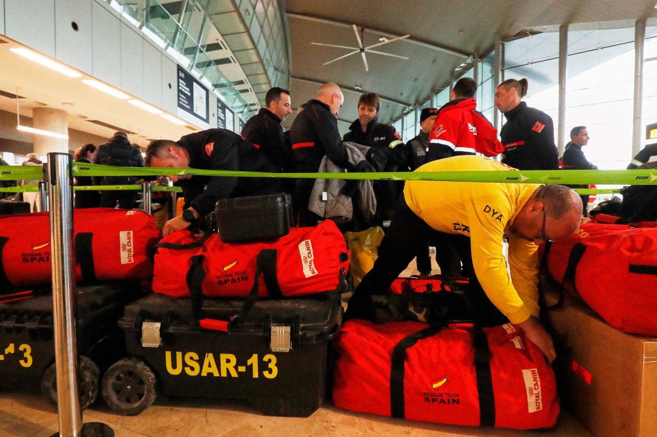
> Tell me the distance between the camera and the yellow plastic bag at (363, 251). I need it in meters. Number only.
2.93
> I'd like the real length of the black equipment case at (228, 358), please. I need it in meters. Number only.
0.87
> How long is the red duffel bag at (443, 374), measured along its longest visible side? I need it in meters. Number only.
0.85
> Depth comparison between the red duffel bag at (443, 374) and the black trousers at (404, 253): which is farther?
black trousers
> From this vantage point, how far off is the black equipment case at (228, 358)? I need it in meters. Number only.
1.72
